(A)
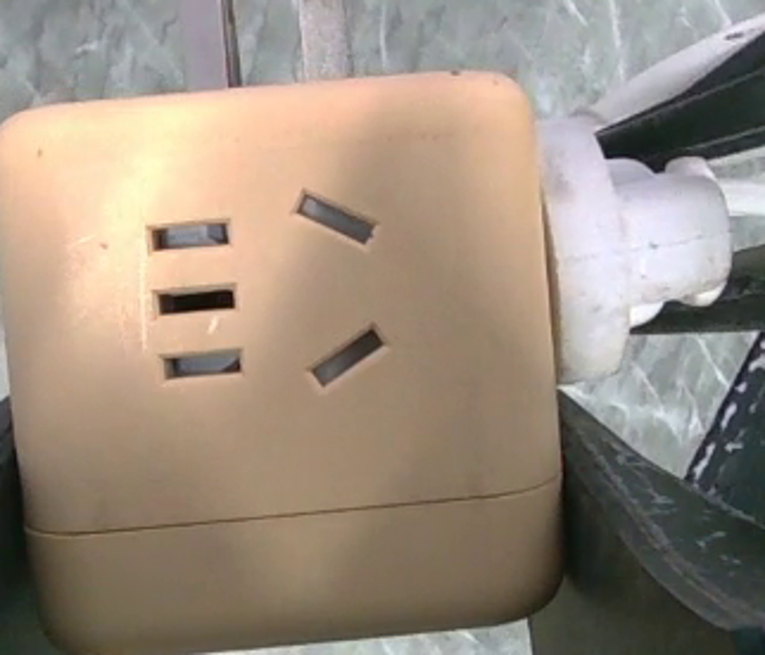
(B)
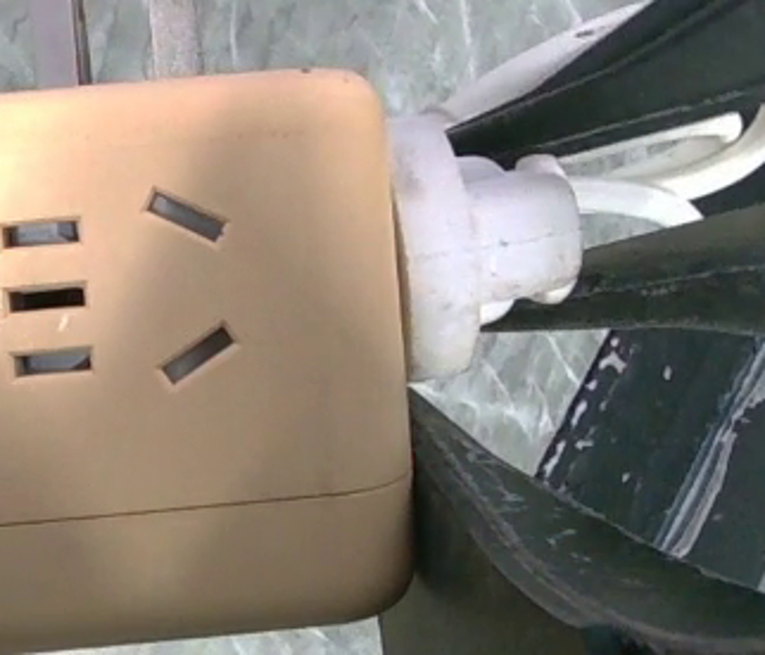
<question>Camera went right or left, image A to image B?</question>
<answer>right</answer>
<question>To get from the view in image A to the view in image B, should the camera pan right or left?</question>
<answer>right</answer>
